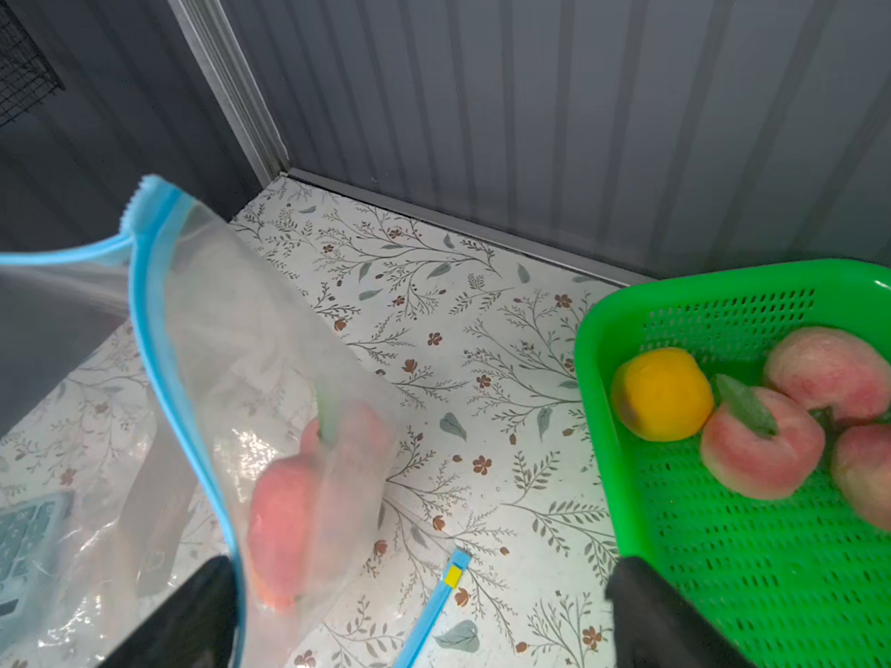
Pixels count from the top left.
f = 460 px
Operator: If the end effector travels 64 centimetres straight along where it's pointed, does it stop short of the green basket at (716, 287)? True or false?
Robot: False
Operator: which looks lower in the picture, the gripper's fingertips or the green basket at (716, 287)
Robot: The gripper's fingertips are lower in the picture.
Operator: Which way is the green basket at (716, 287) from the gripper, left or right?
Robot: Right for the green basket at (716, 287).
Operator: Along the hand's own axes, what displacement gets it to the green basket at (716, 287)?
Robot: Go 22.3 centimetres to the right, 5.1 centimetres down and 27.2 centimetres forward.
